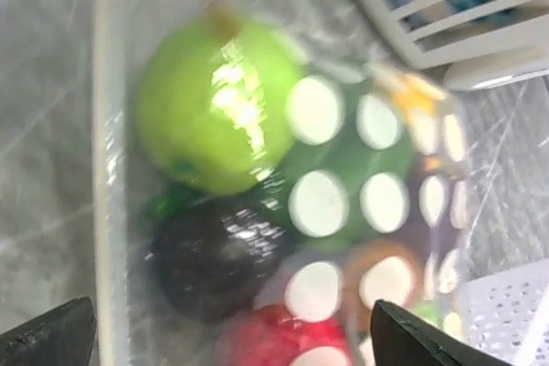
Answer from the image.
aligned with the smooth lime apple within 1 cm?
Nope.
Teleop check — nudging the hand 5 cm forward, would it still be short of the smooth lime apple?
Yep.
